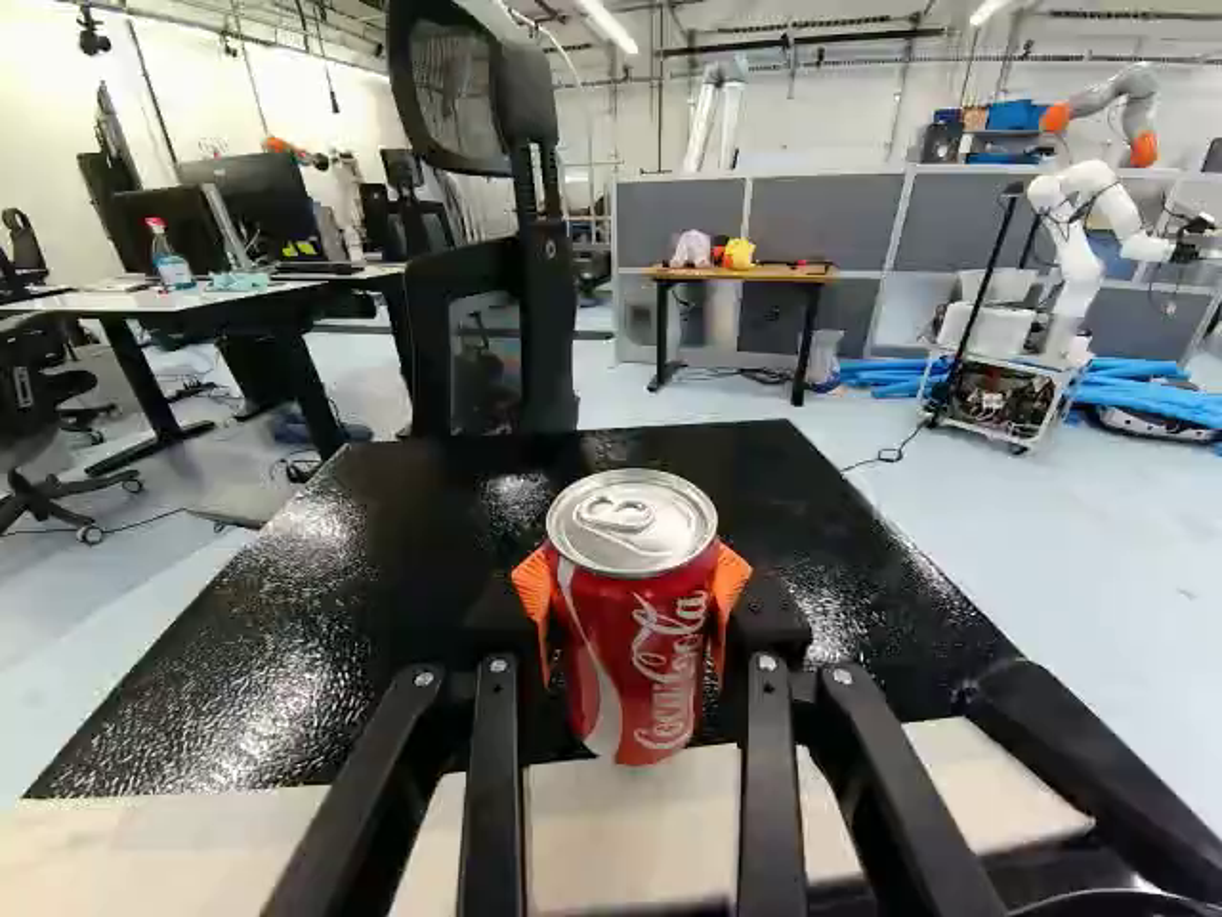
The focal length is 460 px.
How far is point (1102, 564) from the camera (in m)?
1.483
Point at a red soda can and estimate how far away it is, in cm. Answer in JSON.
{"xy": [631, 549], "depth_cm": 13.5}
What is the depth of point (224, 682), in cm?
23.7
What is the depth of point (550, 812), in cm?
18.0
